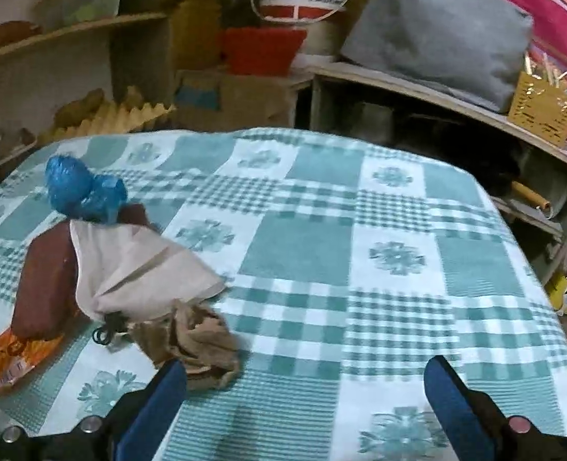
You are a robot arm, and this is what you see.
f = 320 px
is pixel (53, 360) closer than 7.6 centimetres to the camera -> Nope.
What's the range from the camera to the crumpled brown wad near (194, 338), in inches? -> Roughly 5.5 inches.
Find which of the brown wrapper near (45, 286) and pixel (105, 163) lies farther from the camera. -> Pixel (105, 163).
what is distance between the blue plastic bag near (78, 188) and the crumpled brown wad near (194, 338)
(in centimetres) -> Roughly 14.0 centimetres.
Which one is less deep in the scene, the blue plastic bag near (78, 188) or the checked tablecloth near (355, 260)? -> The blue plastic bag.
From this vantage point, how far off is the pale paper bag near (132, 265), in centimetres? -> Roughly 18.5 centimetres.
